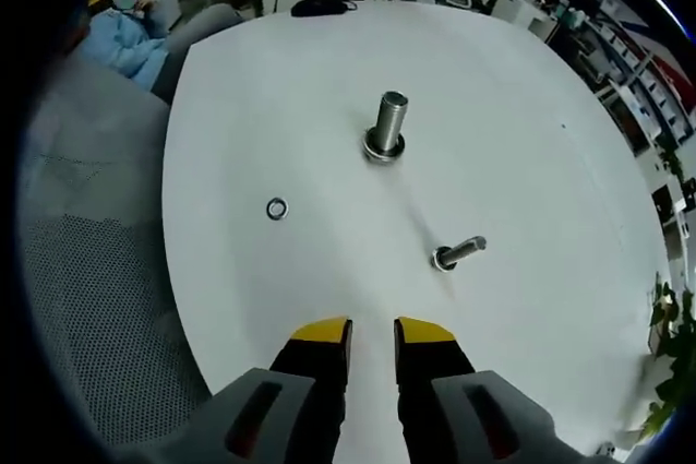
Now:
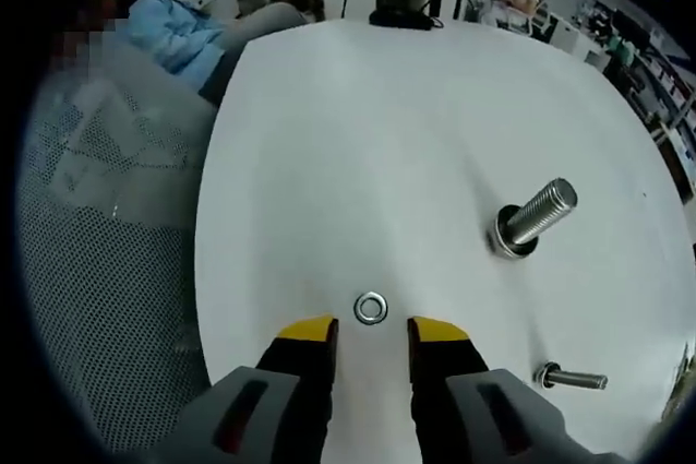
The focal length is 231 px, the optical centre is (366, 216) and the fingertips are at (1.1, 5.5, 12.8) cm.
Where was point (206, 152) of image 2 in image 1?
[163, 154]
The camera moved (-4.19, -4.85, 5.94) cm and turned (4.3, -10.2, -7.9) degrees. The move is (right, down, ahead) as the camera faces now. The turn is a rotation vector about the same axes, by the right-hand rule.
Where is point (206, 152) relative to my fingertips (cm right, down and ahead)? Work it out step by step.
Same point in image 1: (163, 154)
Lens distortion: too large to triangulate
Depth: about 19.9 cm
Right of the camera: about -17.4 cm
Down from the camera: about -7.0 cm
Offset = (right, down, depth) - fingertips = (-17.4, -7.0, 19.9) - (1.1, 5.5, 12.8) = (-18.5, -12.5, 7.1) cm
Between the fingers? no
